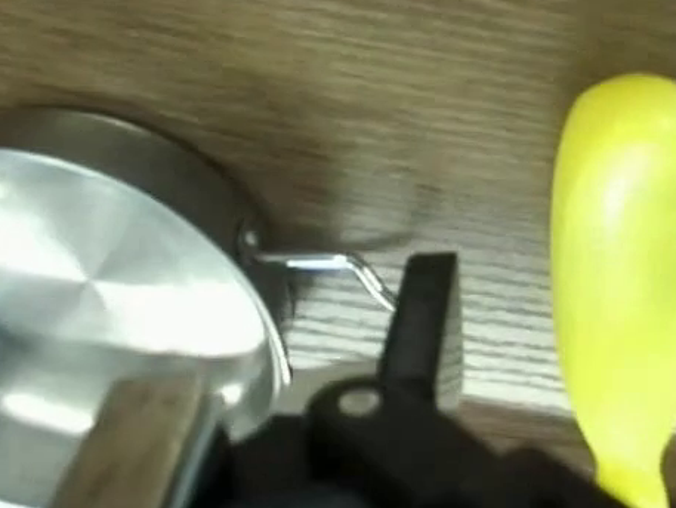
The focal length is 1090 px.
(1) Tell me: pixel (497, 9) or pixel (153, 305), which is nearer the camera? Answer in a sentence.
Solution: Pixel (497, 9) is nearer the lens.
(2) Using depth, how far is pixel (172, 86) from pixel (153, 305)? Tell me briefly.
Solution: approx 2.0 inches
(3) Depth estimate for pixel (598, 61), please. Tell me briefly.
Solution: Estimated at 8.1 inches.
